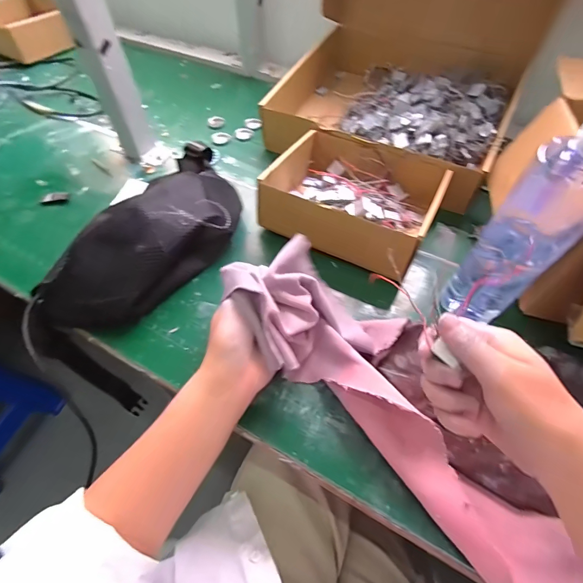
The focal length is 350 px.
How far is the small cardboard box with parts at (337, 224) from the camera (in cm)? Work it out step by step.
Edges: (269, 165), (429, 228)
Real size: about 23.0 cm
Apparent size = sqrt((429 - 269)^2 + (228 - 165)^2) = 172 px
Distance = focal length * real size / apparent size = 350 * 23.0 / 172 = 46.8 cm
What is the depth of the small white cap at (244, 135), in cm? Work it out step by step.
Edges: (234, 134), (253, 134)
Real size: about 3.4 cm
Apparent size = 253 - 234 = 19 px
Distance = focal length * real size / apparent size = 350 * 3.4 / 19 = 62.6 cm
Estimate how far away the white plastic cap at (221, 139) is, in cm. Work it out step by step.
Edges: (211, 138), (231, 138)
Real size: about 3.6 cm
Apparent size = 231 - 211 = 20 px
Distance = focal length * real size / apparent size = 350 * 3.6 / 20 = 63.0 cm
